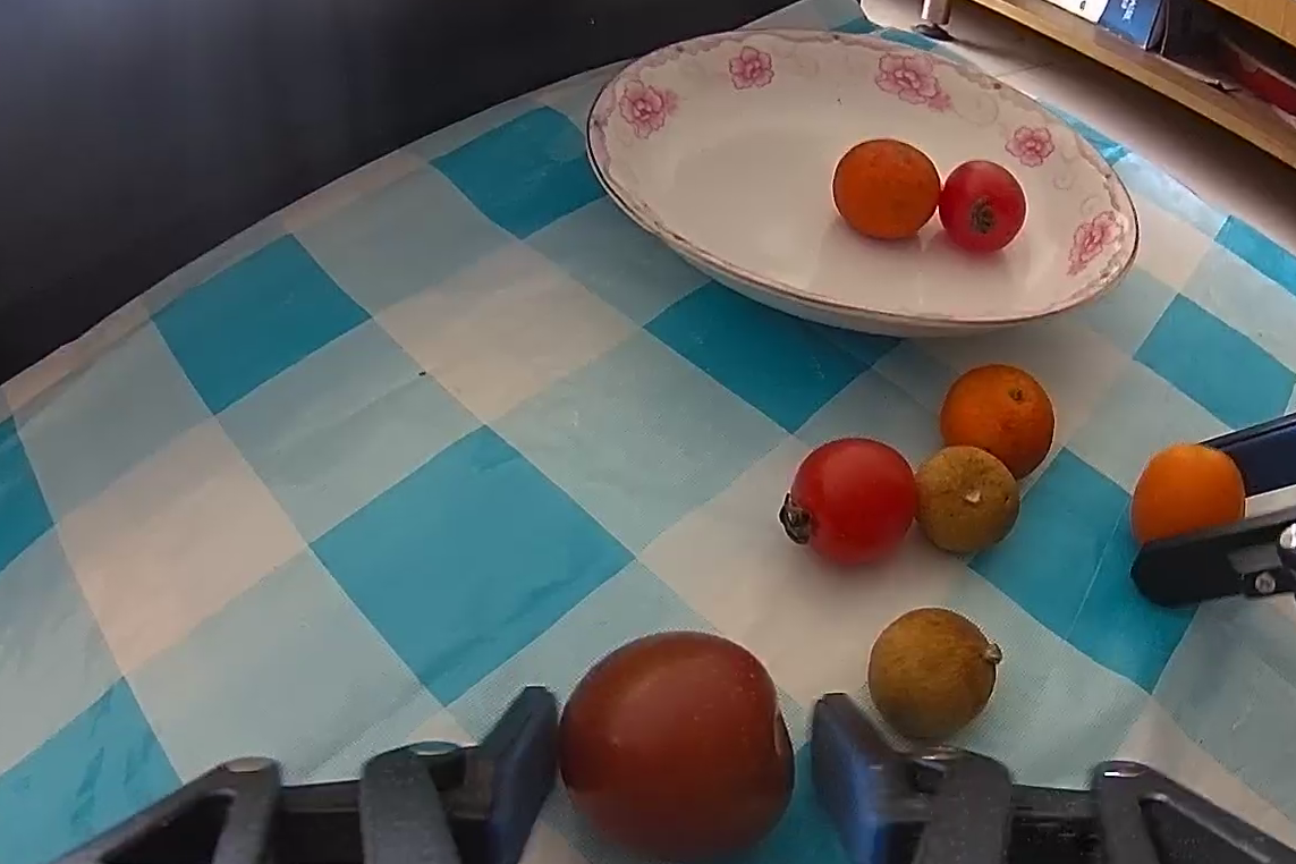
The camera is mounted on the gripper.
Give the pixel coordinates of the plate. x=665, y=178
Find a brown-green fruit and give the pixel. x=931, y=672
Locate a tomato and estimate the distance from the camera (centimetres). x=852, y=500, 18.2 cm
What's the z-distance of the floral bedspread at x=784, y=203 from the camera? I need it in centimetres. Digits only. Not in frame.
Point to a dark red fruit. x=674, y=743
